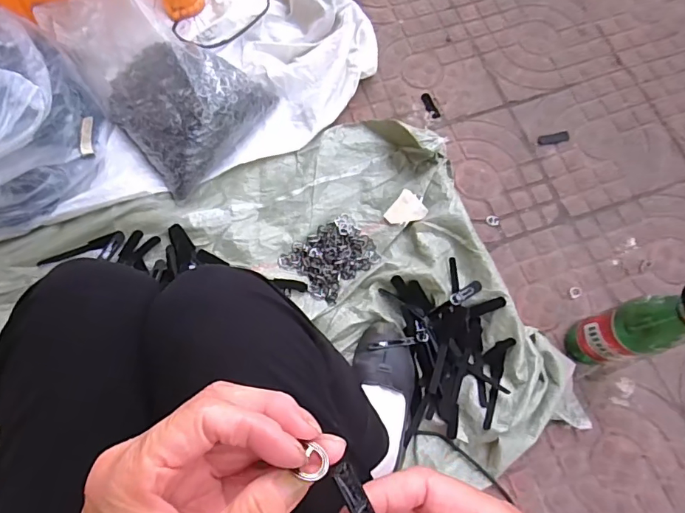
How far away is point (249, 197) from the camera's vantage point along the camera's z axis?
793 millimetres

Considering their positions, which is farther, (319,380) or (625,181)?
(625,181)

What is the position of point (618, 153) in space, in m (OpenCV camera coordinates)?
(0.473, -0.176, 0.857)

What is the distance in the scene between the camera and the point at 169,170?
0.753 meters

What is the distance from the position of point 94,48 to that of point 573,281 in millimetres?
875

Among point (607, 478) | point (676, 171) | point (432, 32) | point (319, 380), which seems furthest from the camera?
point (432, 32)

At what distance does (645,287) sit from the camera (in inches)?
31.08

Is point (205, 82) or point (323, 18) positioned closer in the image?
point (205, 82)

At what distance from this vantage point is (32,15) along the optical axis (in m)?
0.795

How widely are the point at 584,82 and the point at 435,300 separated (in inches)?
20.42

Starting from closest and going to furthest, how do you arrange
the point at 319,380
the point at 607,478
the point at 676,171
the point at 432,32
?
the point at 319,380, the point at 607,478, the point at 676,171, the point at 432,32

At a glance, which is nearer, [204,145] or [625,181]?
[204,145]

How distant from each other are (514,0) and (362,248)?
595 millimetres

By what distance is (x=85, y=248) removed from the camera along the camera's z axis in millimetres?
732

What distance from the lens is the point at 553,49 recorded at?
3.042ft

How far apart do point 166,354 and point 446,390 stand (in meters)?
0.495

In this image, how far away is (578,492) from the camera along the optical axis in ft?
2.250

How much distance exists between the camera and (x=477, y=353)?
0.724 m

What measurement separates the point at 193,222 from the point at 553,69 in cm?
71.4

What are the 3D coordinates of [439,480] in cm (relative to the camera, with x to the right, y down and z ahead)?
(4.7, 11.0, 22.8)

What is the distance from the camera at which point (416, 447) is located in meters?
0.684

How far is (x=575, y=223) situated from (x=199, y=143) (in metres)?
0.637

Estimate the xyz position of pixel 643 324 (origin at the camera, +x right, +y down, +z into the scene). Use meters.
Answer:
(0.359, 0.084, 0.587)
